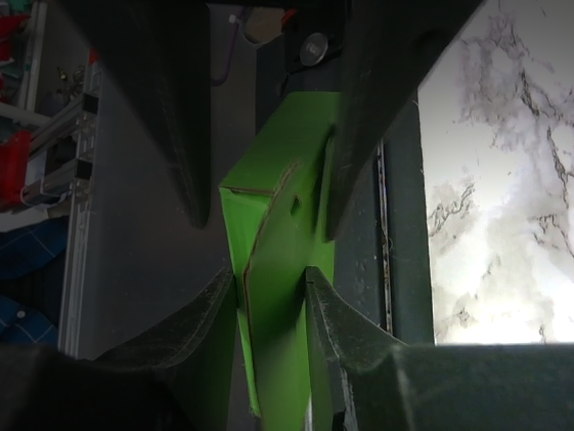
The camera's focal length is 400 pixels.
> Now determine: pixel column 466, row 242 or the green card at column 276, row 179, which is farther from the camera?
Pixel column 466, row 242
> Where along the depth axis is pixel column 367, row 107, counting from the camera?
10 cm
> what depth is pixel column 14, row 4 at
177 cm
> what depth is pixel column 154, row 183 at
51 cm
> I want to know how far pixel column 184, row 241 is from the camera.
45 cm
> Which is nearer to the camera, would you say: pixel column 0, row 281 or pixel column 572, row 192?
Pixel column 572, row 192
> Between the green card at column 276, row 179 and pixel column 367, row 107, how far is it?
3 cm
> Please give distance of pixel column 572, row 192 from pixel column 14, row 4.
225 cm
